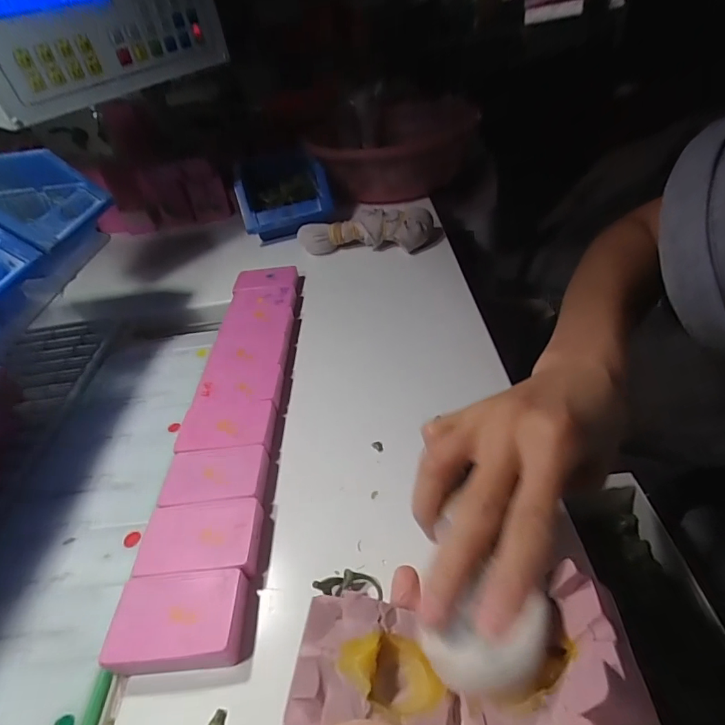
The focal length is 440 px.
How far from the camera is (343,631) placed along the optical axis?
178mm

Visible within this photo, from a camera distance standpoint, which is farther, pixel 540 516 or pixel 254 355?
pixel 254 355

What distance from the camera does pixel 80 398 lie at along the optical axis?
1.354ft

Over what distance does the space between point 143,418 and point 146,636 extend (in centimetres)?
18.7

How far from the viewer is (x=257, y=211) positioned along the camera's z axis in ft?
1.937

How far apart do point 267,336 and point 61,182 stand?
238mm

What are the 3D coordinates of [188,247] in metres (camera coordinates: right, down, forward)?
(-0.259, -0.171, 0.652)

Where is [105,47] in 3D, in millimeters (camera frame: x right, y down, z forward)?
(-246, -302, 422)

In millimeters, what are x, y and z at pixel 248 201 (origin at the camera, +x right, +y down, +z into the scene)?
(-157, -221, 603)

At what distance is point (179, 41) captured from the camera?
471 mm

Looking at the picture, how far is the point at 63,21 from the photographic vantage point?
395 mm

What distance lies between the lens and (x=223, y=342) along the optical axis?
42.0 cm

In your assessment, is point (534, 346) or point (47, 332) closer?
point (47, 332)

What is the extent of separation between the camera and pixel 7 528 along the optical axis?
0.313 meters

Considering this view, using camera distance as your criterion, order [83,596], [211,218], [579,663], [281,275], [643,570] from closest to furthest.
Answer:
[579,663] < [83,596] < [643,570] < [281,275] < [211,218]

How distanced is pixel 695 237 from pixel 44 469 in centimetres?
47.4

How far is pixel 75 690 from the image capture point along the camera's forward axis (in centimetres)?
22.5

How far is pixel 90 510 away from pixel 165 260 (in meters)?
0.417

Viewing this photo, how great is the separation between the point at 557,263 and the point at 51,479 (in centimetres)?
99.0

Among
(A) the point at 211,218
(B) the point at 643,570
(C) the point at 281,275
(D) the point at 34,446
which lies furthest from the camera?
(A) the point at 211,218

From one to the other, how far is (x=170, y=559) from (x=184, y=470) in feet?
0.220

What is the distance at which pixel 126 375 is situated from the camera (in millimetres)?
422

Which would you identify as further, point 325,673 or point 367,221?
point 367,221
